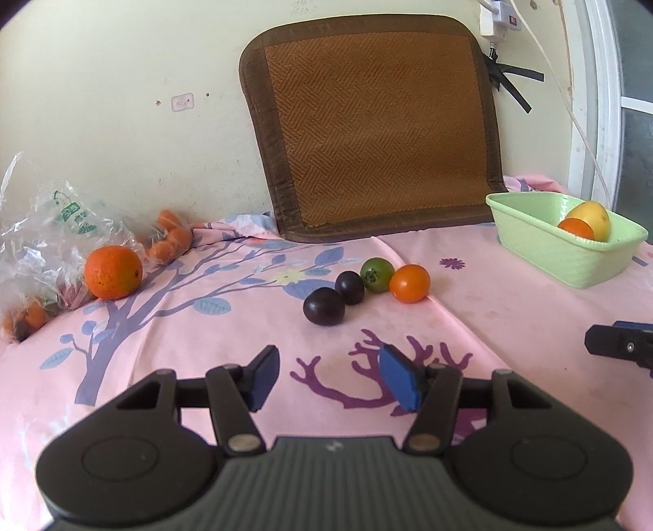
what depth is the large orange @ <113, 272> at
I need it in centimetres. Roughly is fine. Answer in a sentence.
In this image, the depth of the large orange @ <113, 272> is roughly 26 centimetres.

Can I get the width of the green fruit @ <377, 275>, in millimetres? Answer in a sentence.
To grasp the green fruit @ <377, 275>, the gripper must open about 25 millimetres.

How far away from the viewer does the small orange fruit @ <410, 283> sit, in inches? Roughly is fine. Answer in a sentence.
The small orange fruit @ <410, 283> appears at a camera distance of 9 inches.

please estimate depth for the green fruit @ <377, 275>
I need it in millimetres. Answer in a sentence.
The range from the camera to the green fruit @ <377, 275> is 236 millimetres.

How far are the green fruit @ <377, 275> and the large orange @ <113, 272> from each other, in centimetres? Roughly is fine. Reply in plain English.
Straight-line distance, the green fruit @ <377, 275> to the large orange @ <113, 272>: 27 centimetres.

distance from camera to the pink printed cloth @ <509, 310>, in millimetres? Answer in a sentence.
Relative to the camera, the pink printed cloth @ <509, 310> sits at a depth of 207 millimetres.

